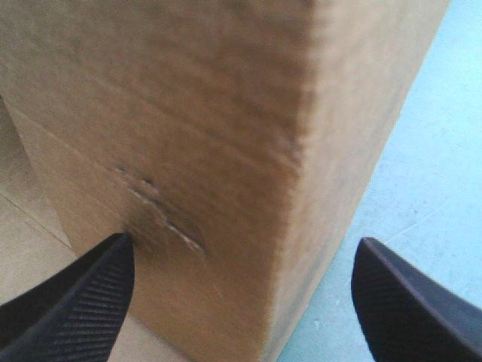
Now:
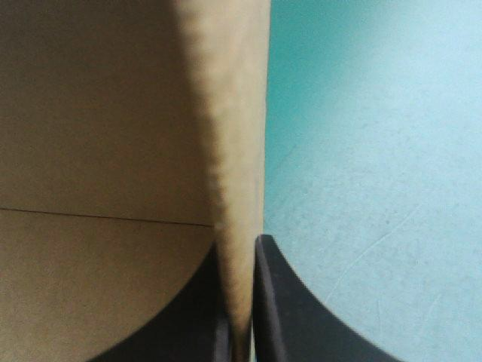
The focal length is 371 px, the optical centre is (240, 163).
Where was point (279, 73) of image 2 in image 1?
hidden
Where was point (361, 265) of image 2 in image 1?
hidden
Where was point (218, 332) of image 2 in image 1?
on the gripper
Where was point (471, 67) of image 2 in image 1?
out of view
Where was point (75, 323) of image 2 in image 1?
hidden
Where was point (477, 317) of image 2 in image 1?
out of view
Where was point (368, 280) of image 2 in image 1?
hidden
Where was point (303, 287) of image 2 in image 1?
on the gripper
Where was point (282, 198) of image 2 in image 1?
hidden
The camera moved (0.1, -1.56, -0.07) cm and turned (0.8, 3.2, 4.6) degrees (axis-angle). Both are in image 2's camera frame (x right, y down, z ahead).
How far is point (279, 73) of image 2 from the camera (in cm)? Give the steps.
In image 1: hidden, so can't triangulate
Depth: about 31.4 cm
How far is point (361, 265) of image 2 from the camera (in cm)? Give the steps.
In image 1: hidden, so can't triangulate
Depth: about 22.6 cm
